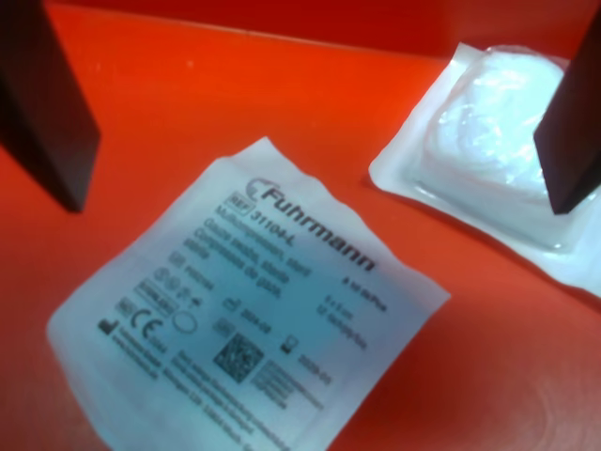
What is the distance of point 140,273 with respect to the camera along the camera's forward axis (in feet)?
0.47

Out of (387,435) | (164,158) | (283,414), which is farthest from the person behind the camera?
(164,158)

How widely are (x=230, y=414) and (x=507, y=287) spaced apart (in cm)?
9.1

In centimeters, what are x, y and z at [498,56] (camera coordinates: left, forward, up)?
(-6.3, 18.5, 5.2)

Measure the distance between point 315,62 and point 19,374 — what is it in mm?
146

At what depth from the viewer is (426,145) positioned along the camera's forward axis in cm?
17.6

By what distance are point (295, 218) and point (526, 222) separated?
7.0 centimetres

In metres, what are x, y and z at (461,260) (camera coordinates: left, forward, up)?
(-0.048, 0.173, -0.012)

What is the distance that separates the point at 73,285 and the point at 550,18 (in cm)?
17.8

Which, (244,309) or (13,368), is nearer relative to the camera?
(244,309)

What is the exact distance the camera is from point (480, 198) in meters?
0.17

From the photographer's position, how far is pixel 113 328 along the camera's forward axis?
13.5 cm

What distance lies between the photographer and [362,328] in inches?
5.16

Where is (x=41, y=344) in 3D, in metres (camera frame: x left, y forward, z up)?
(0.073, 0.162, -0.035)

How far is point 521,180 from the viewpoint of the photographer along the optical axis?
0.529 ft

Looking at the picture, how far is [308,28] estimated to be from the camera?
0.22 m

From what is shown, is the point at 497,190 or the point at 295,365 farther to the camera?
the point at 497,190

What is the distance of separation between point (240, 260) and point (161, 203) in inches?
2.24

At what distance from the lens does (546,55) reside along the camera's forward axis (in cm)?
20.8

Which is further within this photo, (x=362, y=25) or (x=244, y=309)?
(x=362, y=25)

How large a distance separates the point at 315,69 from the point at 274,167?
0.07 meters

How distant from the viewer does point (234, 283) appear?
139 mm

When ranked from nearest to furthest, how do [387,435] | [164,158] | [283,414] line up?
1. [283,414]
2. [387,435]
3. [164,158]
